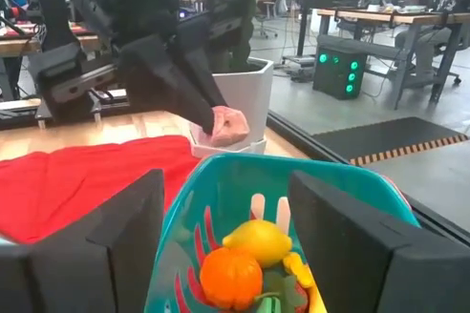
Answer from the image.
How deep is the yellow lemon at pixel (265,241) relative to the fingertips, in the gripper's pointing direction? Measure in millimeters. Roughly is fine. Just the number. 132
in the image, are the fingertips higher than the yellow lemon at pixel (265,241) yes
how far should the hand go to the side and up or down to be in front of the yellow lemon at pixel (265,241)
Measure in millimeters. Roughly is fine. 52 right / 127 down
